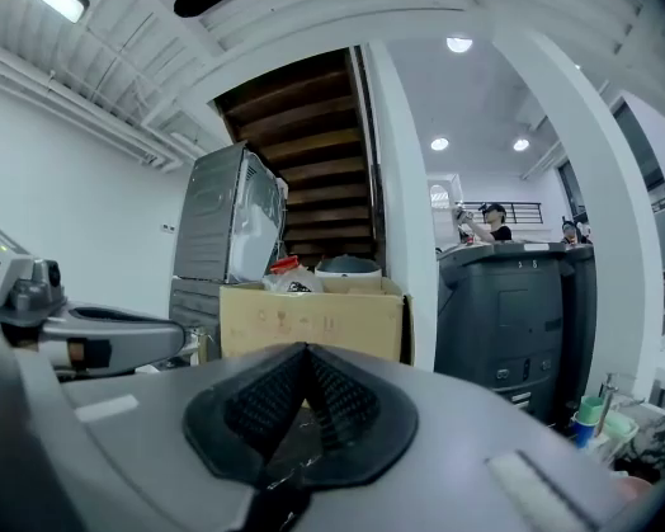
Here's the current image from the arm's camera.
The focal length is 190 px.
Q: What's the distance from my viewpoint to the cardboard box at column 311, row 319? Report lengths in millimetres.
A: 448
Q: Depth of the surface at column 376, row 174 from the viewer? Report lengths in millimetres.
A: 2091
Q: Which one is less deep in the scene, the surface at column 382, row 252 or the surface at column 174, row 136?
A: surface at column 174, row 136
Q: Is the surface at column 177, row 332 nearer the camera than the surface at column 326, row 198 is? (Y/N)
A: Y.
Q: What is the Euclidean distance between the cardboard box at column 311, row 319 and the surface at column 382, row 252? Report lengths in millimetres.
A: 2130
